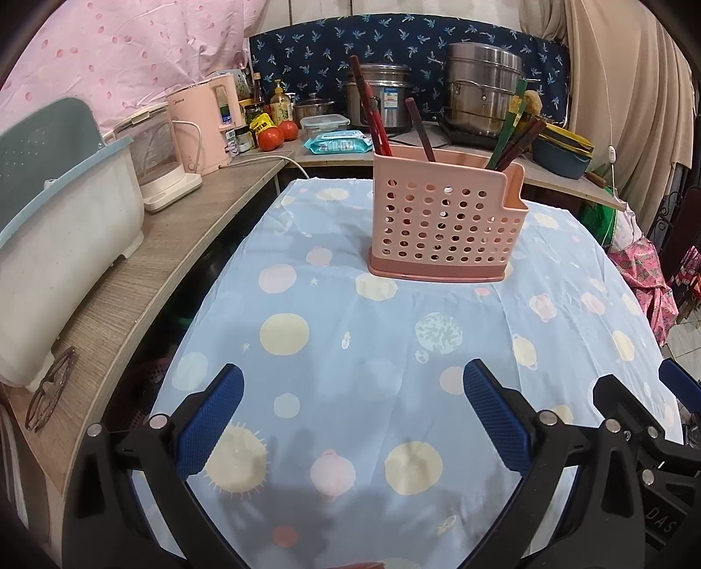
**The pink utensil holder near column 445, row 218 — depth?
(A) 0.167 m
(B) 0.683 m
(C) 0.267 m
(D) 0.427 m**
(C) 0.267 m

**Is the desk near column 376, row 376 nearer the camera than the pink kettle near column 205, row 122, or is it the reverse?
(A) the desk
(B) the pink kettle**
(A) the desk

**Please tell me the depth of the steel steamer pot near column 482, row 94 as seen from the camera.
(A) 0.401 m
(B) 0.873 m
(C) 0.591 m**
(C) 0.591 m

**Depth comparison between the rice cooker near column 383, row 99 and point column 454, row 469: which is farther?
(A) the rice cooker near column 383, row 99
(B) point column 454, row 469**
(A) the rice cooker near column 383, row 99

